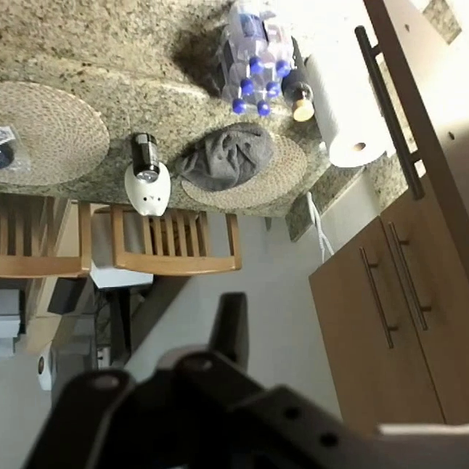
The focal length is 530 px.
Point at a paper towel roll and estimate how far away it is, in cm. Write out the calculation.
Location: (351, 124)
Endpoints: (327, 53), (365, 164)
Apparent size = √((365 - 327)² + (164 - 53)²) = 117 px
Real size ≈ 29.9 cm
Depth = focal length × real size / apparent size = 530 × 29.9 / 117 = 135.4 cm
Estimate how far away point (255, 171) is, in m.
1.510
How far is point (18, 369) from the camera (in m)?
4.295
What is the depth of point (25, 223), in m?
1.740
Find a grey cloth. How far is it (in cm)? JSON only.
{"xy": [231, 153], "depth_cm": 141.9}
